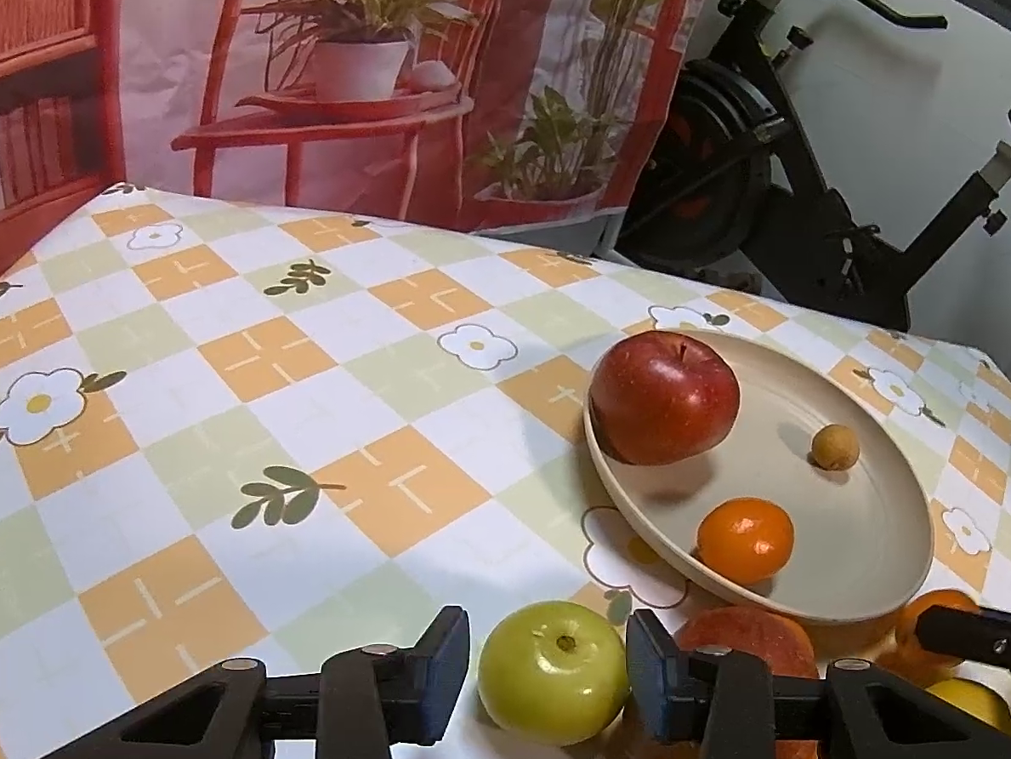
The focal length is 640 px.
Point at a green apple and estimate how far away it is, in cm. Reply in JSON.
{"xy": [552, 672], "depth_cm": 18.0}
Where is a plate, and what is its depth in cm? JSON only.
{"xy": [854, 510], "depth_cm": 32.2}
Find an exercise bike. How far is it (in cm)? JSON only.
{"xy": [808, 226], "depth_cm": 116.7}
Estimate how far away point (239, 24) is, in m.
0.521
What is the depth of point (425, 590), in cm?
23.5
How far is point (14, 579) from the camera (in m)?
0.183
